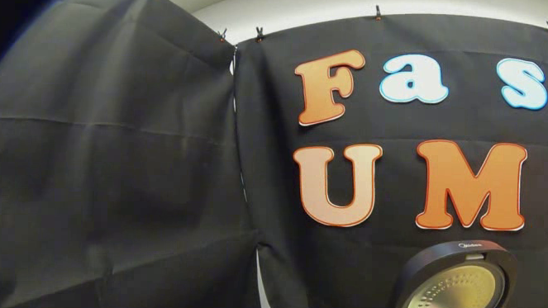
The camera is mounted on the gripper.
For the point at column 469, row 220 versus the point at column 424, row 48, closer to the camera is the point at column 469, row 220.
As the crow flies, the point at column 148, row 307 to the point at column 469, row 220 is 38.9 inches.
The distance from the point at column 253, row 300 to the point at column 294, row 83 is 40.4 inches.
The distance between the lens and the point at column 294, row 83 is 42.2 inches.
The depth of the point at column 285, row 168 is 41.8 inches.
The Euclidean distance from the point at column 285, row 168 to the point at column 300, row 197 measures 5.9 inches.
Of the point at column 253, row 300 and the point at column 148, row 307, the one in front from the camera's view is the point at column 148, row 307.
